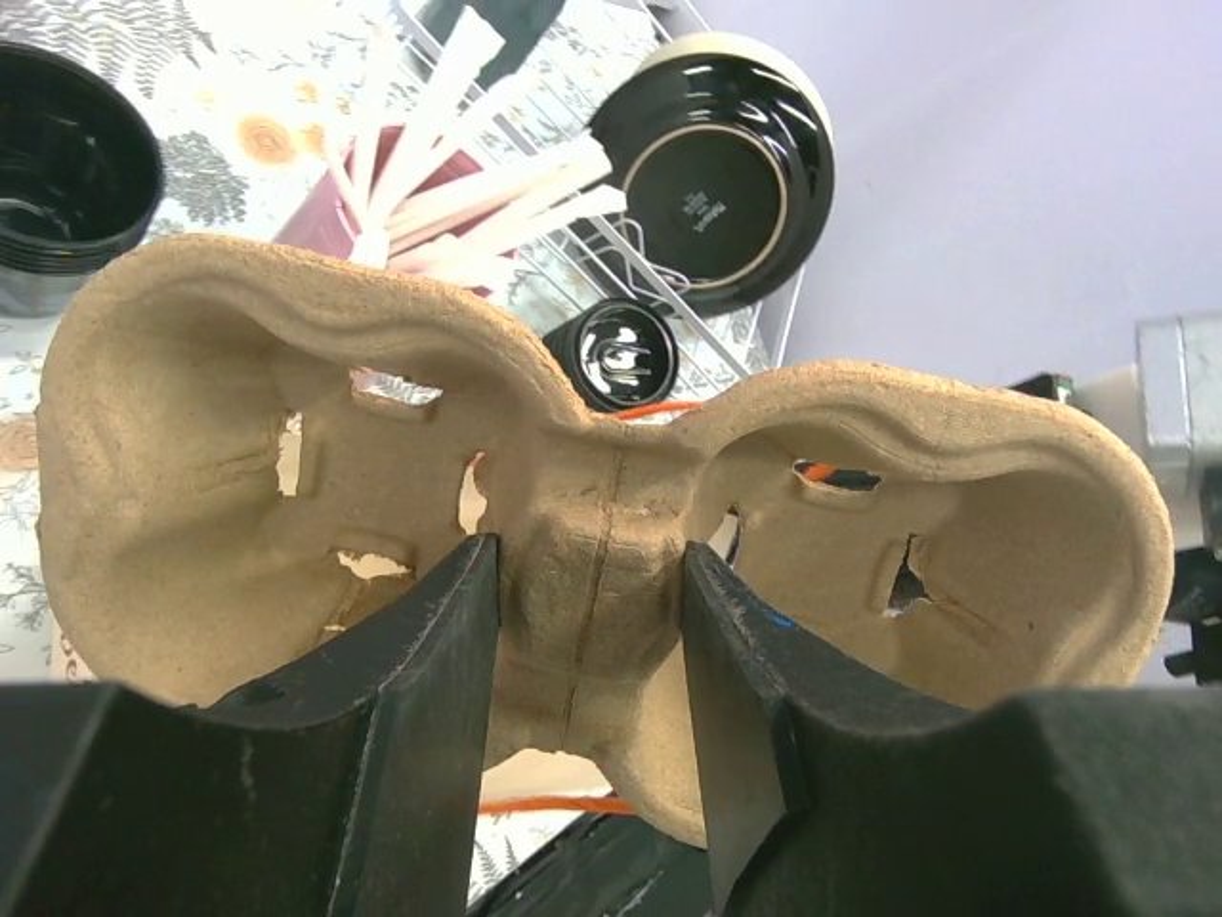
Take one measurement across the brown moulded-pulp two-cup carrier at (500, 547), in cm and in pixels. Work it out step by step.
True size ≈ 20.8 cm
Edges: (38, 455), (1135, 673)
Size in pixels = √((1135 − 38)² + (673 − 455)²) = 1118 px
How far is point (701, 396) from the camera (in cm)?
74.3
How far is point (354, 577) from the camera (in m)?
0.181
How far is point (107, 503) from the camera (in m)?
0.136
